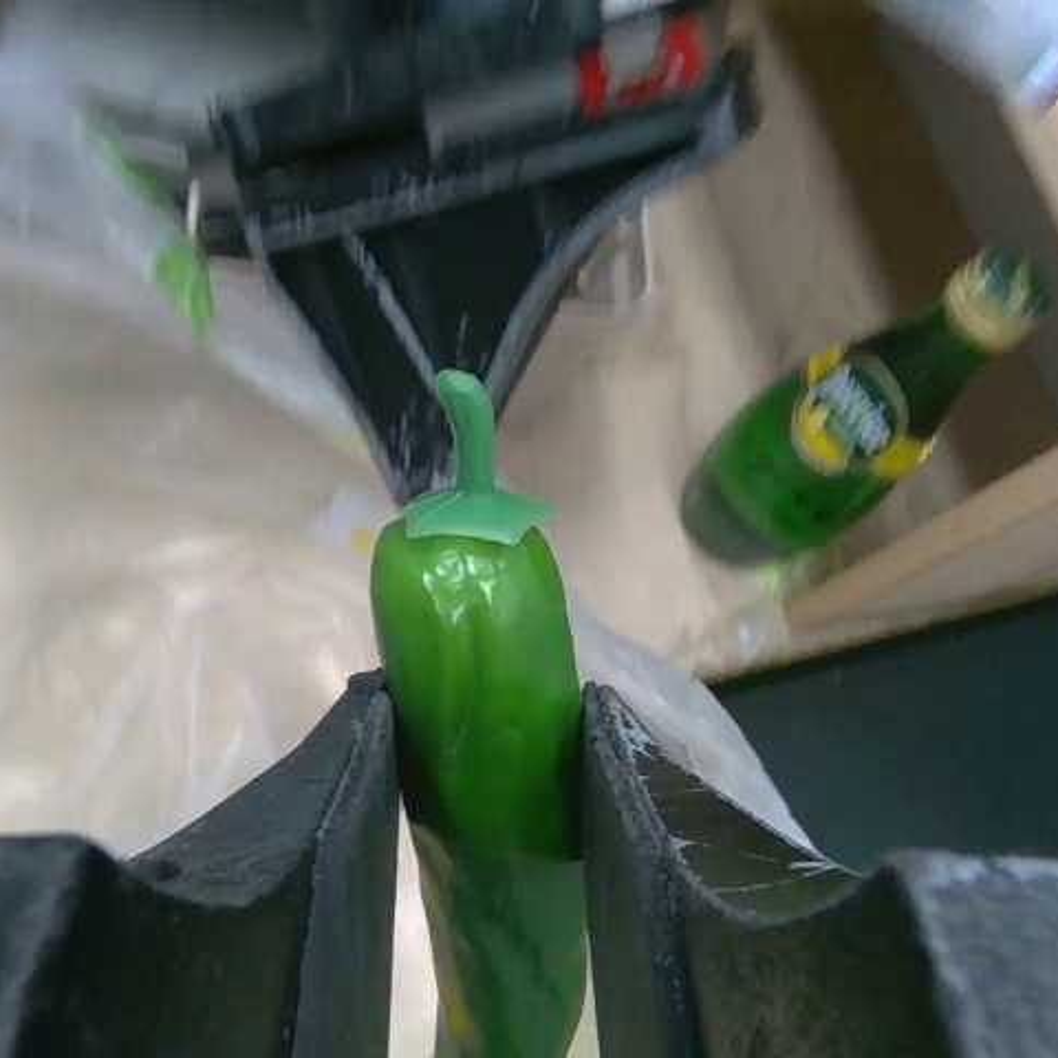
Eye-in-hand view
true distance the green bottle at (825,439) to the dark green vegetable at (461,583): 0.263 metres
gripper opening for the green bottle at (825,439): 0.053 metres
